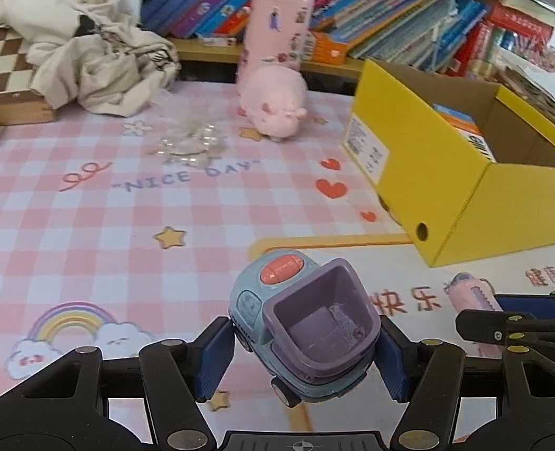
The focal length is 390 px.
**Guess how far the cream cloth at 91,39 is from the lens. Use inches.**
16.3 in

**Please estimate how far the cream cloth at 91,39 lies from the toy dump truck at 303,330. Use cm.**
45.7 cm

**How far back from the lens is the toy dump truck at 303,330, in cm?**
13.0 cm

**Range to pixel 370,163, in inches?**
17.1 in

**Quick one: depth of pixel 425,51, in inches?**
27.4 in

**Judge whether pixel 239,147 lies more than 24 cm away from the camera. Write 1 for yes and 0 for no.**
1

